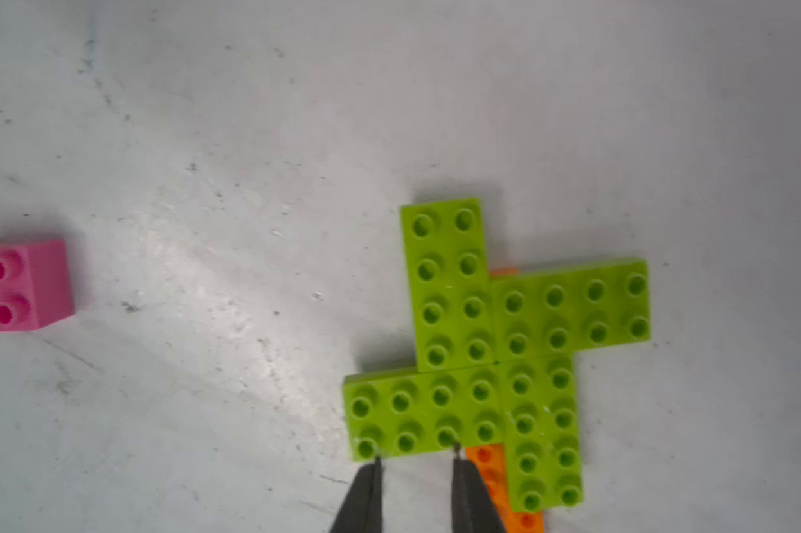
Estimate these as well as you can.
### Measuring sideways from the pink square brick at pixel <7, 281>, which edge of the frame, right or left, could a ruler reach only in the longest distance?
right

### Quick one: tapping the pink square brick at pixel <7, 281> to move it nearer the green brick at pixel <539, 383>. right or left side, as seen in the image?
left

